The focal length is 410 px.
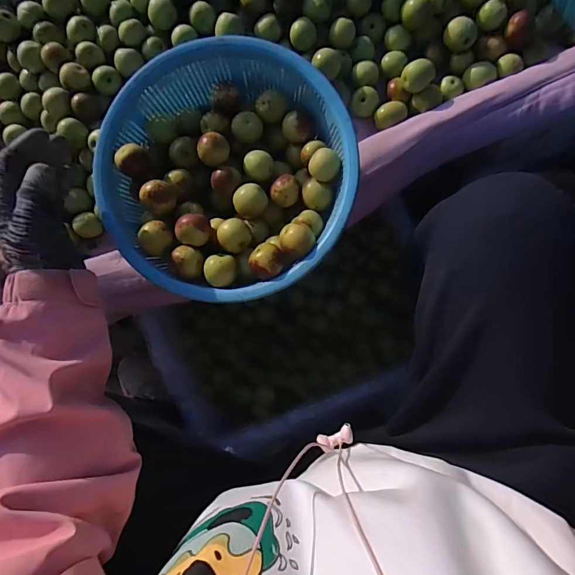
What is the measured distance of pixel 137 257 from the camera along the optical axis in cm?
42.0

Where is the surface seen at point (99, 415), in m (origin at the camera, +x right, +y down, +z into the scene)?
(-0.151, 0.103, 0.330)

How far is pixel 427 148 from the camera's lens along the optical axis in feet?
1.535

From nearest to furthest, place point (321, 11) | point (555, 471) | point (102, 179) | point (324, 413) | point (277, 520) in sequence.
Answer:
1. point (277, 520)
2. point (555, 471)
3. point (102, 179)
4. point (321, 11)
5. point (324, 413)

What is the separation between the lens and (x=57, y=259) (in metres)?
0.336

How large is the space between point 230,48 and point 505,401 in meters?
0.426

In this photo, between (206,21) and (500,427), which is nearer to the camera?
(500,427)

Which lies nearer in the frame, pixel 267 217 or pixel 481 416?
pixel 481 416

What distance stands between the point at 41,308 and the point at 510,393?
38.5 cm

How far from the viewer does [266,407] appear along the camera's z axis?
24.32 inches

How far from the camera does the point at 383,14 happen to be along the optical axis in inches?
19.07

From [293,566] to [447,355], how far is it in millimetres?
228

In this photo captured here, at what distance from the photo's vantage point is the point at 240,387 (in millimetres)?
634

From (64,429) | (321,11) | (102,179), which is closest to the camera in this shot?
(64,429)

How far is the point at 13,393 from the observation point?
30.5 centimetres

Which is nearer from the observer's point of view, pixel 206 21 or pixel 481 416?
pixel 481 416

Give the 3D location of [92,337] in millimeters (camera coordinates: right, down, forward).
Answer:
(-153, 39, 323)

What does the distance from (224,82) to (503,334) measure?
1.240 ft

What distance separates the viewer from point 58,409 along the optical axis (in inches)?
11.91

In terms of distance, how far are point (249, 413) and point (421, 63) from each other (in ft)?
1.704

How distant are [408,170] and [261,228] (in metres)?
0.188

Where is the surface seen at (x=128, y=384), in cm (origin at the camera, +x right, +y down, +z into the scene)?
(-31.0, 19.0, 80.1)

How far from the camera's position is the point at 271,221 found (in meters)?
0.471
